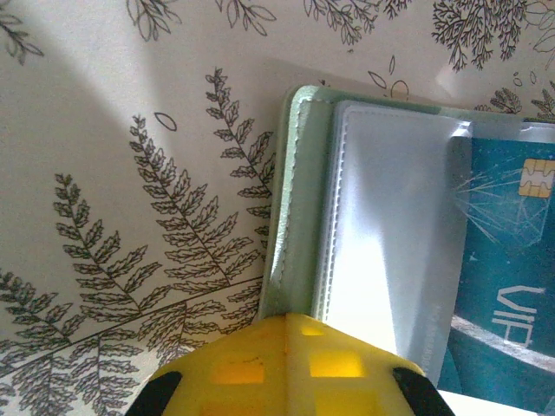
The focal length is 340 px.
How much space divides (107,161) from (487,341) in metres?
0.120

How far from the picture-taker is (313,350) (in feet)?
0.234

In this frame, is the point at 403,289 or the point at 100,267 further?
the point at 403,289

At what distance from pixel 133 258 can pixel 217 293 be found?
22 millimetres

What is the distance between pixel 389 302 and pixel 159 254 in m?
0.068

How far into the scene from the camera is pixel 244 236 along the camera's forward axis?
0.085 meters

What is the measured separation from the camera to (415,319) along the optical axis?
0.354 feet

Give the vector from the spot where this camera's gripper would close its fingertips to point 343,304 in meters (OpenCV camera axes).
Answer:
(0.016, -0.008, 0.000)

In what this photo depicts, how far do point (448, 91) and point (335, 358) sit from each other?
9.1 centimetres

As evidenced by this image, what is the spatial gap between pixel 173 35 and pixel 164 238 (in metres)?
0.043

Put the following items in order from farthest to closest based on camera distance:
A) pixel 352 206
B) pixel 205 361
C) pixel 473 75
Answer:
pixel 473 75 > pixel 352 206 > pixel 205 361

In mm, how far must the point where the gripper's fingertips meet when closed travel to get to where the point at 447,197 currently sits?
63

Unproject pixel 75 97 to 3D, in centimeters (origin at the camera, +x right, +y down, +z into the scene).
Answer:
(-3.8, -2.1, 6.3)

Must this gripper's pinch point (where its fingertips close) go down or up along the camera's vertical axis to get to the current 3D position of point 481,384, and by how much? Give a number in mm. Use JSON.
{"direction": "down", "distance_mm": 22}

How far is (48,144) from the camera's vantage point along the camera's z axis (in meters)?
0.062

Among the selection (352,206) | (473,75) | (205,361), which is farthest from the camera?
(473,75)

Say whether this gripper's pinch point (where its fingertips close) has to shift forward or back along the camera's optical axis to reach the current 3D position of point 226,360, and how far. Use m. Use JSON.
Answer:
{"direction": "back", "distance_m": 0.024}

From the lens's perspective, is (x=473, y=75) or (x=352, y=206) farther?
(x=473, y=75)

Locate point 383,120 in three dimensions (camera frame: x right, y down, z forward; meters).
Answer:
(0.026, -0.023, 0.086)

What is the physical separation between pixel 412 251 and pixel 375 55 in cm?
5.8

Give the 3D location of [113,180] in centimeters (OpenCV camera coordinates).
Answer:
(-3.4, -0.6, 6.9)

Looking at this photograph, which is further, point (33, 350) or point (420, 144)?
point (420, 144)

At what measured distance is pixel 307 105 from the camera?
8.2 cm

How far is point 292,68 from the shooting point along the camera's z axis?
0.270 ft

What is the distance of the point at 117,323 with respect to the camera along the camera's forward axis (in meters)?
0.075

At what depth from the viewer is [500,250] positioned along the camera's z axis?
4.09 inches

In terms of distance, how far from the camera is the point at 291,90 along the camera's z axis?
82 millimetres
